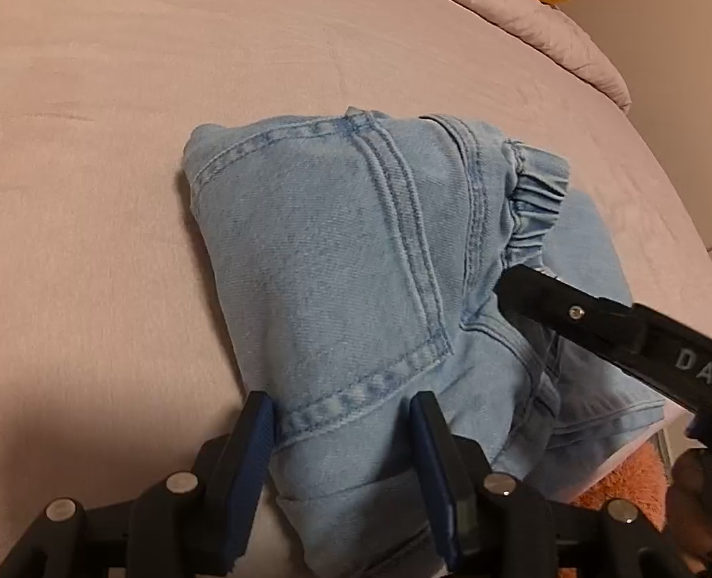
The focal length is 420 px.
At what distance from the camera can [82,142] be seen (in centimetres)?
14.9

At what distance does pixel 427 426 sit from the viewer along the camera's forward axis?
100mm

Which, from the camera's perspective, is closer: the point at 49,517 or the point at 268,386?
the point at 49,517

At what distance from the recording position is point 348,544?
0.106 metres

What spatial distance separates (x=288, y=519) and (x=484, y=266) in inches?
4.39

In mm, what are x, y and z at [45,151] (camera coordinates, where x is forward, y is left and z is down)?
(138, 134, -61)

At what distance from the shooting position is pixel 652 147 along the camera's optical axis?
103.6 centimetres

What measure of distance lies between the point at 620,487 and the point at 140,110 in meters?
0.410

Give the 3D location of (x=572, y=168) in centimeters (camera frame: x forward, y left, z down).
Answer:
(39.3, -23.2, -13.0)

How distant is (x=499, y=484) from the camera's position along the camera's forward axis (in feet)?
0.244

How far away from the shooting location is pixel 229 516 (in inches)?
2.69

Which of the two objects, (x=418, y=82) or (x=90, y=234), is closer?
(x=90, y=234)

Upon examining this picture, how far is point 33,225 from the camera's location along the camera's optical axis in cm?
12.3

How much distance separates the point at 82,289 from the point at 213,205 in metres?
0.056

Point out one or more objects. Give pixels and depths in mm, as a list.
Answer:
- pink bed (5, 161): 126 mm
- light-blue denim pants (348, 276): 123 mm

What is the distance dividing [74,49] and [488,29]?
1.989 ft

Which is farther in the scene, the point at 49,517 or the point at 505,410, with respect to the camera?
the point at 505,410

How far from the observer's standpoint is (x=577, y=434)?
185 mm
